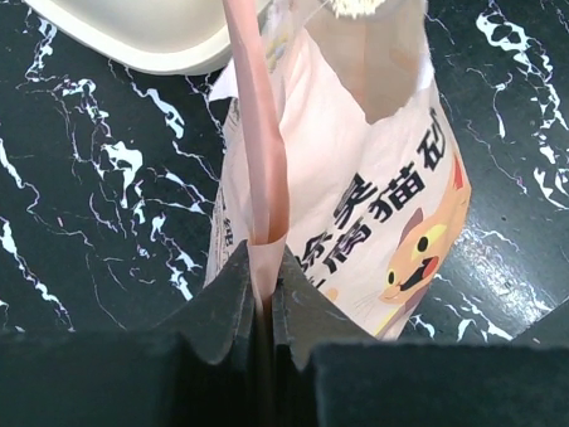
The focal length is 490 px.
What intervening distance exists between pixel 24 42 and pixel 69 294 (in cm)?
23.3

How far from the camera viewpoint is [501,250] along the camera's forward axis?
0.36 meters

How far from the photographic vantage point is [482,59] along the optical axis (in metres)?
0.38

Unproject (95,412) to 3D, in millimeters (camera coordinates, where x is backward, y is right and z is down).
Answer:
(-31, -12, 13)

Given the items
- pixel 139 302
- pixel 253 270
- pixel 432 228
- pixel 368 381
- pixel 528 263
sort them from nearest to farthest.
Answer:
pixel 368 381, pixel 253 270, pixel 432 228, pixel 528 263, pixel 139 302

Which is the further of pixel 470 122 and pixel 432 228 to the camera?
pixel 470 122

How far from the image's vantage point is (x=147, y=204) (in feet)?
1.32

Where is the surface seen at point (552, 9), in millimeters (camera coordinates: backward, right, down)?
(-372, 205, -157)

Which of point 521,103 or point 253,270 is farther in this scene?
point 521,103

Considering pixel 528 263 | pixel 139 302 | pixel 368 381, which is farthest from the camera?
pixel 139 302

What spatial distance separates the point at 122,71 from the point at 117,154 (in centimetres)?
7.4

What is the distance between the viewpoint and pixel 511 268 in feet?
1.19

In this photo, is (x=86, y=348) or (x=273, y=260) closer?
(x=86, y=348)

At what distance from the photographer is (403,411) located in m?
0.03

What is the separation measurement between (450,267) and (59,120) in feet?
1.13

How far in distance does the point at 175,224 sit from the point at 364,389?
378mm

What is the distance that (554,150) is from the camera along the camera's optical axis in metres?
0.36

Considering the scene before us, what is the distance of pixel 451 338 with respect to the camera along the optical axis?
0.36 m

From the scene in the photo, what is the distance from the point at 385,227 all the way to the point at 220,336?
0.15m

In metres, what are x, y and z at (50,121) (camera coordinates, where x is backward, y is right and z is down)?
(-0.421, -0.206, -0.081)

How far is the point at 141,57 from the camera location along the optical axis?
322mm

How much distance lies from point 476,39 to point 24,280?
1.374 ft

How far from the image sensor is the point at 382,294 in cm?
25.3
